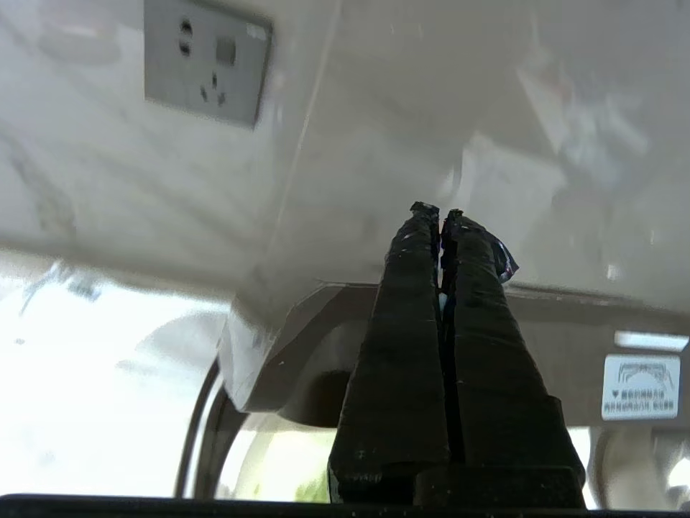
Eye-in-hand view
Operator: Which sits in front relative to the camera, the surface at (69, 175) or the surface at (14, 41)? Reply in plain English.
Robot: From the camera's viewpoint, the closer of the surface at (69, 175) and the surface at (14, 41) is the surface at (14, 41).
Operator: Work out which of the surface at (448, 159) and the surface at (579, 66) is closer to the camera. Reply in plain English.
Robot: Between the surface at (579, 66) and the surface at (448, 159), the nearer to the camera turns out to be the surface at (579, 66).
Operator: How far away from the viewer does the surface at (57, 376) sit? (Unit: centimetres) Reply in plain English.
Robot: The distance between the lens and the surface at (57, 376) is 46.0 centimeters.
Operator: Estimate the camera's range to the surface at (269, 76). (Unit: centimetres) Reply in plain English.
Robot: Looking through the camera, the surface at (269, 76) is about 39.0 centimeters away.
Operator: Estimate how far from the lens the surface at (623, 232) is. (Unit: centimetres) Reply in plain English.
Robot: In this image, the depth of the surface at (623, 232) is roughly 54.2 centimeters.
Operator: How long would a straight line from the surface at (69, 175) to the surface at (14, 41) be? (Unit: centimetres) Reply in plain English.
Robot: The distance from the surface at (69, 175) to the surface at (14, 41) is 11.6 centimeters.
